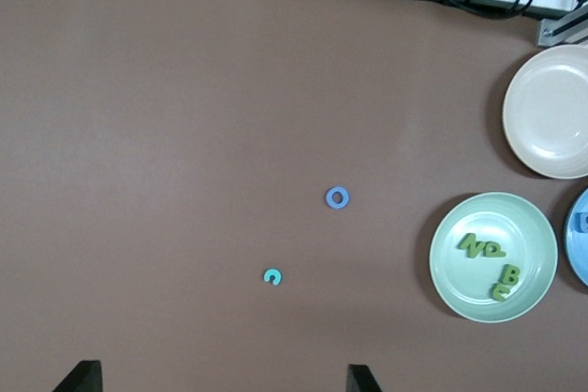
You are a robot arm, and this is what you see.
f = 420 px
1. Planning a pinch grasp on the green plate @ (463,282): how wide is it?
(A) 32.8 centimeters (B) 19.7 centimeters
(B)
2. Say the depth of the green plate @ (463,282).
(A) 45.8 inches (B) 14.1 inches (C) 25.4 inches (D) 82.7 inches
(C)
